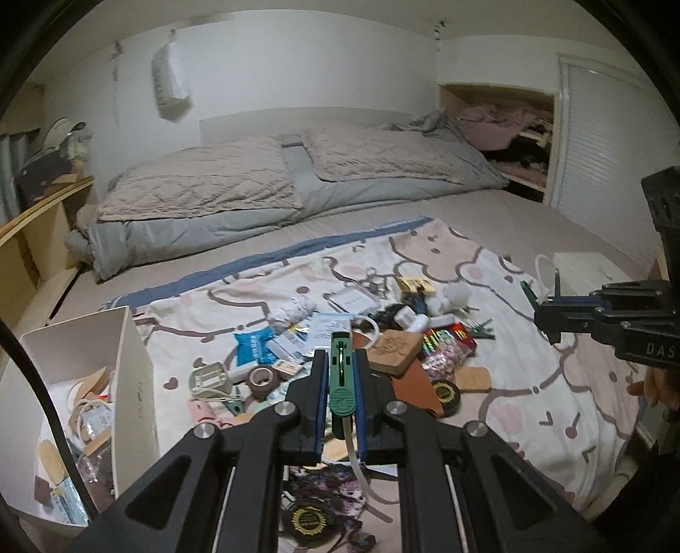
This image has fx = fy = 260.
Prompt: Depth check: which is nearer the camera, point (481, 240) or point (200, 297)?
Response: Point (200, 297)

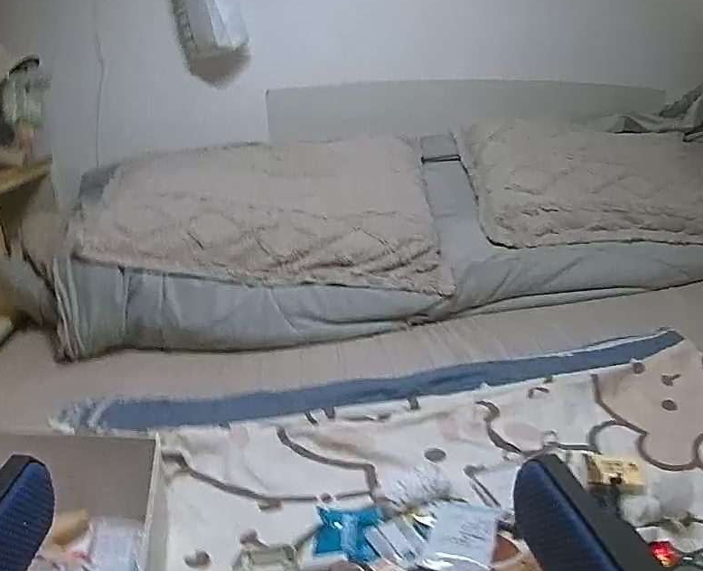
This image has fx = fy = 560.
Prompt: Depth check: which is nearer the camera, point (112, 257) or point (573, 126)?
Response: Point (112, 257)

